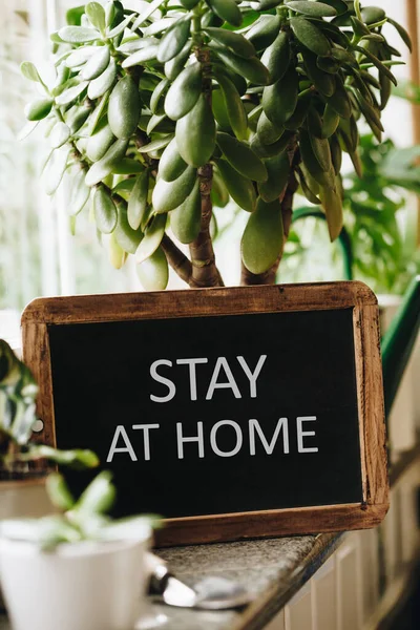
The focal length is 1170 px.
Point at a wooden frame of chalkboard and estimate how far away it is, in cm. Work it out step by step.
Position in the image: (227, 308)
Endpoints: (35, 301), (384, 456)
Size in pixels = √((384 − 35)² + (456 − 301)²) = 382 px
True size ≈ 32.2 cm
Distance = focal length × true size ÷ size in pixels = 1170 × 32.2 ÷ 382 = 98.6 cm
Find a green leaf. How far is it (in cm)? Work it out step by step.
Position in the image: (263, 237)
Endpoints: (255, 273), (271, 202)
Size in pixels = √((271 − 255)² + (273 − 202)²) = 73 px
True size ≈ 6.3 cm
Distance = focal length × true size ÷ size in pixels = 1170 × 6.3 ÷ 73 = 101.0 cm
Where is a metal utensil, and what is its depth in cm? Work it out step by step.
Position in the image: (196, 594)
Endpoints: (150, 578), (249, 602)
Size in pixels = √((249 − 150)² + (602 − 578)²) = 102 px
True size ≈ 7.5 cm
Distance = focal length × true size ÷ size in pixels = 1170 × 7.5 ÷ 102 = 86.0 cm
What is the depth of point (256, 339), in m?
0.988
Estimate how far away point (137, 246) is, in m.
1.030
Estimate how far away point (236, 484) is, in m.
0.984
